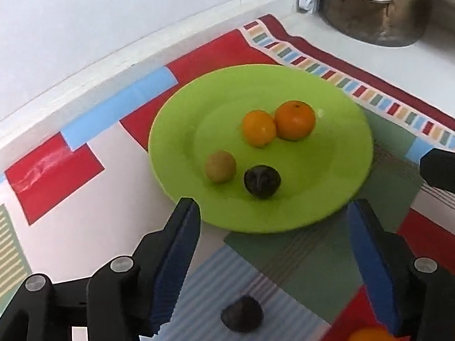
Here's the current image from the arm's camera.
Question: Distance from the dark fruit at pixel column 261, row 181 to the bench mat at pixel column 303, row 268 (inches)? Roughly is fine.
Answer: 3

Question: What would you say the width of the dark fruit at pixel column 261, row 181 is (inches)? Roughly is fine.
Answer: 1

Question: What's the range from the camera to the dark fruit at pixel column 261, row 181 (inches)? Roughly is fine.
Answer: 10

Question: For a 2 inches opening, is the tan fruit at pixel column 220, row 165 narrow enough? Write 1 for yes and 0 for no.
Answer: 1

